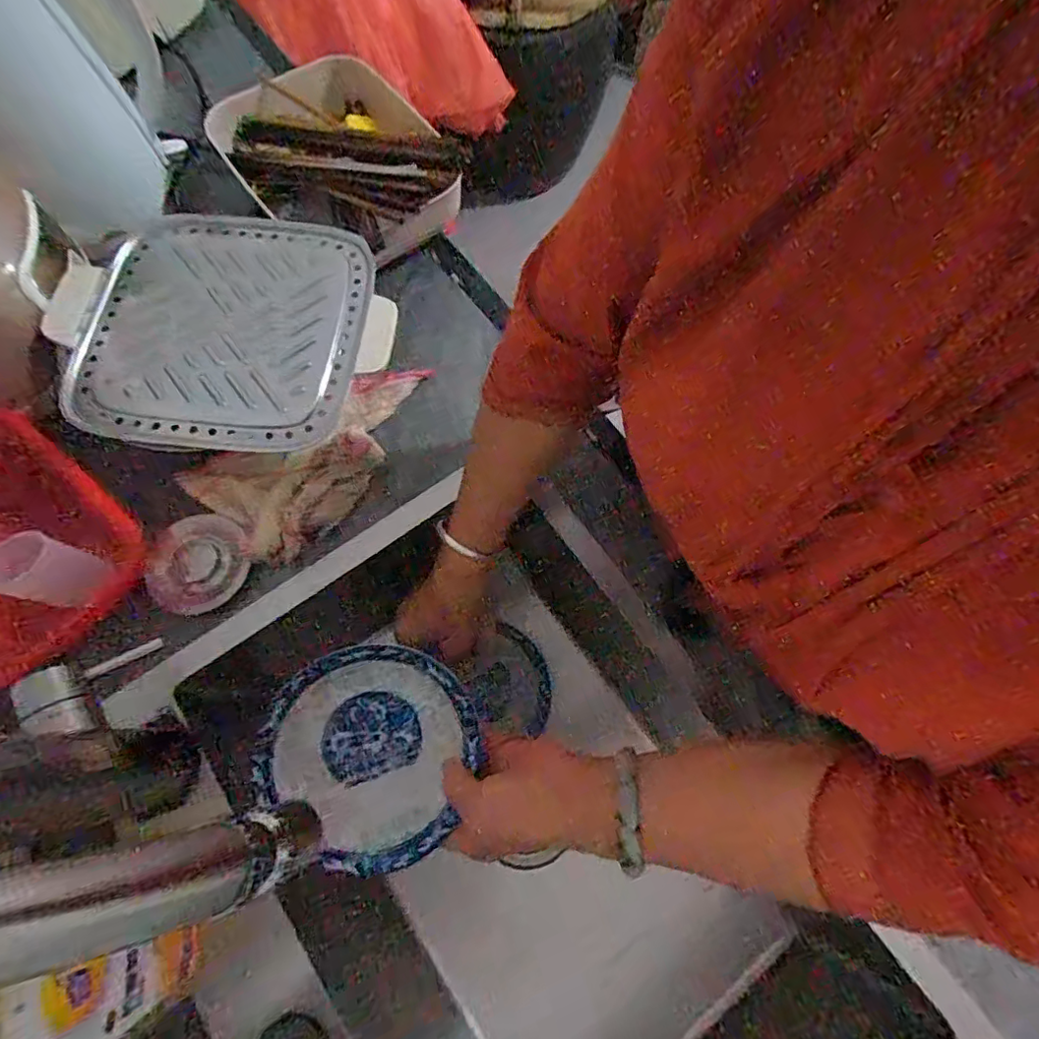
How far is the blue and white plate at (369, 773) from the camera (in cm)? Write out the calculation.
Endpoints: (252, 759), (486, 759)
Physical size ~ 17.2 cm
Apparent size = 486 - 252 = 234 px
Focal length ~ 550 px
Distance = focal length * physical size / apparent size = 550 * 17.2 / 234 = 40.4 cm
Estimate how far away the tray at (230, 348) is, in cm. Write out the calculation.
Endpoints: (42, 328), (364, 328)
Physical size ~ 27.0 cm
Apparent size = 364 - 42 = 322 px
Distance = focal length * physical size / apparent size = 550 * 27.0 / 322 = 46.1 cm
